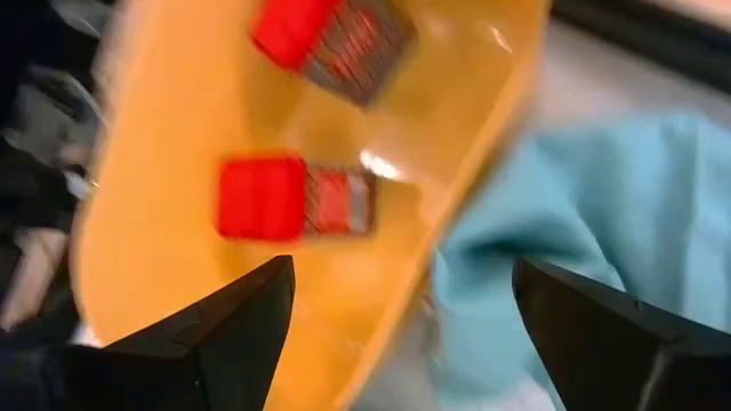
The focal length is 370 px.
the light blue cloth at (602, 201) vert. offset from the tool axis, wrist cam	0.3 cm up
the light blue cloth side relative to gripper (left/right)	right
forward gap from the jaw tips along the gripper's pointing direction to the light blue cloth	4.9 cm
